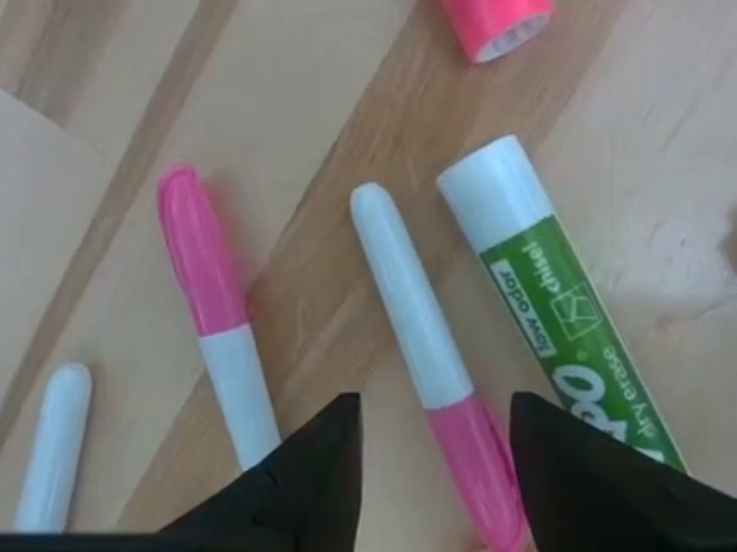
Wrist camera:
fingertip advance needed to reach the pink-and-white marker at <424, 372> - 0.013 m.
